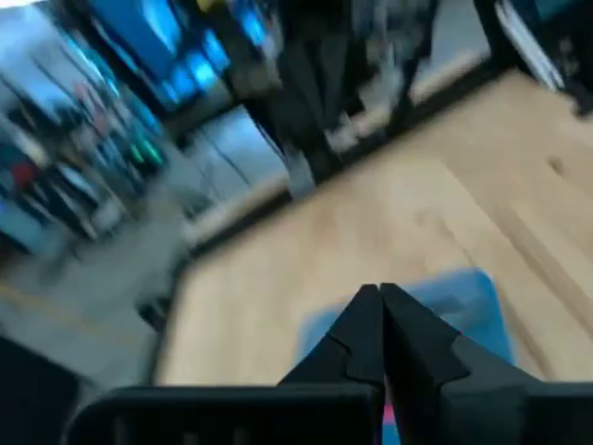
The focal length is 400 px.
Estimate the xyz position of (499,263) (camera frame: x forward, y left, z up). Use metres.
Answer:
(0.408, -0.218, -0.045)

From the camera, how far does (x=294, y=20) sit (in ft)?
1.04

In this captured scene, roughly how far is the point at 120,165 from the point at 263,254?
3.74m

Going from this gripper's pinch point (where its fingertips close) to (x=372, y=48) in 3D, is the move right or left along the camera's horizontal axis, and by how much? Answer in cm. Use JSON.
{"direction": "right", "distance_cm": 4.1}

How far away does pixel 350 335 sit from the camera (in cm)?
7.4

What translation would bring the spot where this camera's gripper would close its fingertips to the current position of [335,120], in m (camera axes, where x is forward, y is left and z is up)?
(0.207, -0.010, 0.101)

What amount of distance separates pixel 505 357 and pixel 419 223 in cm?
22.7

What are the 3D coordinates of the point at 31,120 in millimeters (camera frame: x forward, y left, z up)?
(3824, 2352, 910)

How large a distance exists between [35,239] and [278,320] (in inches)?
174.87

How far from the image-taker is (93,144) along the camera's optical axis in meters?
3.93

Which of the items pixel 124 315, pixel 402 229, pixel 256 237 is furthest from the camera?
pixel 124 315

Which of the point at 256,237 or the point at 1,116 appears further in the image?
the point at 1,116

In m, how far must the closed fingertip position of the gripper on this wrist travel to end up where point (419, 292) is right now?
0.33

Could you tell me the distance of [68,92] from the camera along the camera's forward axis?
3.86 meters

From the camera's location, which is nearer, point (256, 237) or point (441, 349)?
point (441, 349)

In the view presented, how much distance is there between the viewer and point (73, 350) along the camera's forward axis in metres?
2.74

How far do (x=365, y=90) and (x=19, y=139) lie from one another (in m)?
4.40

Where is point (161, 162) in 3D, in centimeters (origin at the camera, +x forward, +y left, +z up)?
(406.9, 130.7, 58.4)

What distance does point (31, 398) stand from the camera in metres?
2.07

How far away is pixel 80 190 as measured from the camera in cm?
399.3

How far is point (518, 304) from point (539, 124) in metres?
0.30

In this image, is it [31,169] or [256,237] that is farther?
[31,169]

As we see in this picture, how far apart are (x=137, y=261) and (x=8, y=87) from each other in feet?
6.77

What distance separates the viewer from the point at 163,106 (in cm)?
109.3

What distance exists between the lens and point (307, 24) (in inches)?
12.47

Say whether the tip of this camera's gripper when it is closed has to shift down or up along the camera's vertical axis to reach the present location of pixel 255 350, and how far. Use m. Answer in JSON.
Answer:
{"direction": "down", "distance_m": 0.151}

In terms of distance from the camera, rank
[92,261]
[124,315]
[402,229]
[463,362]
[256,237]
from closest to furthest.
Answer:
[463,362] < [402,229] < [256,237] < [124,315] < [92,261]
